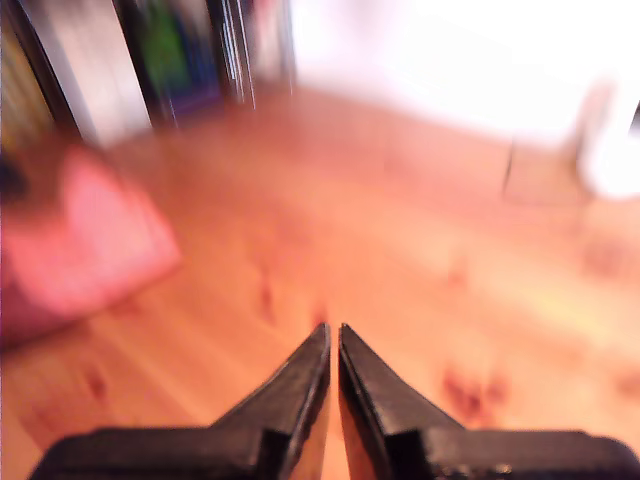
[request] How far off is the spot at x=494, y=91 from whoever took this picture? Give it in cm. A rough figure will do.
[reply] Approx. 65 cm
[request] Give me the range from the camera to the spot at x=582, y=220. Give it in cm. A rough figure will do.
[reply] Approx. 51 cm
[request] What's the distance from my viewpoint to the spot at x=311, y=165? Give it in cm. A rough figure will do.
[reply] Approx. 62 cm
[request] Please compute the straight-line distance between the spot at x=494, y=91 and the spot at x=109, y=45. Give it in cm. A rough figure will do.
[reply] Approx. 56 cm
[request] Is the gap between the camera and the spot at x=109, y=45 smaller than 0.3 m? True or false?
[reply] False
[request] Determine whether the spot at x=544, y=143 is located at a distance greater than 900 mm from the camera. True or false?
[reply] False
